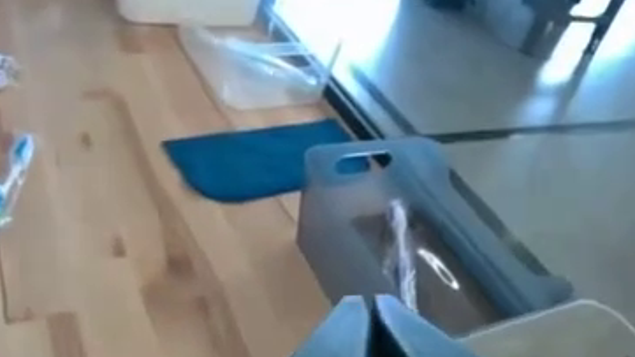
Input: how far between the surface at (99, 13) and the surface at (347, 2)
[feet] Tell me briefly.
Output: Best guess: 9.3 feet.
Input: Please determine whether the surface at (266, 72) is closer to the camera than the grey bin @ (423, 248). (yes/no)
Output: no
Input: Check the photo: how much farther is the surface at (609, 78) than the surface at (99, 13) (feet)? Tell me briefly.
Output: Around 8.7 feet deeper.
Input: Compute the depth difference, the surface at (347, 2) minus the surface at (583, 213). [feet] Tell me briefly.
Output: Just about 4.0 feet.
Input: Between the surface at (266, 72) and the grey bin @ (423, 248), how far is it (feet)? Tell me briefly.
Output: Looks like 0.8 feet.
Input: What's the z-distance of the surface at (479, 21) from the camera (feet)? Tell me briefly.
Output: Around 12.0 feet.
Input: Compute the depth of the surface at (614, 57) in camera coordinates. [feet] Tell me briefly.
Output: Roughly 12.0 feet.
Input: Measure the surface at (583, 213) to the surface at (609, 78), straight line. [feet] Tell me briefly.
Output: My estimate is 5.1 feet.
